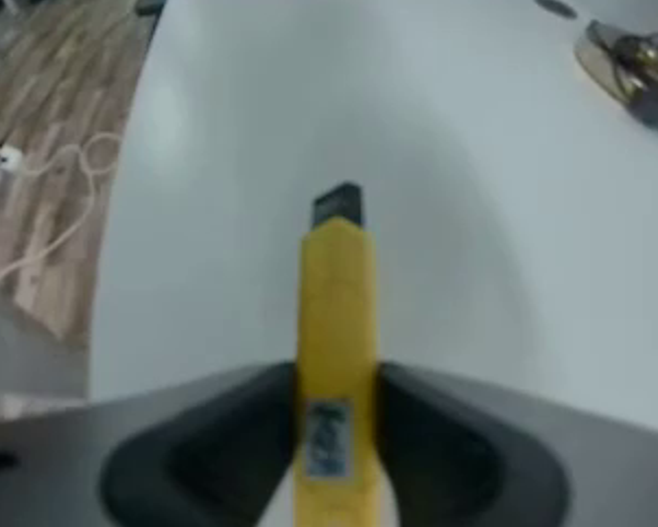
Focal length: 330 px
Of the spot at pixel (138,370) and the spot at pixel (60,208), the shallower in depth is the spot at pixel (138,370).
Of the spot at pixel (589,235) and the spot at pixel (451,103), the shallower in depth is the spot at pixel (589,235).
Of the spot at pixel (134,197) and the spot at pixel (309,359), the shallower in depth is the spot at pixel (309,359).
Looking through the camera, the spot at pixel (464,267) is about 16 centimeters away.
Between the spot at pixel (451,103) and the spot at pixel (60,208), the distance is 132 centimeters.
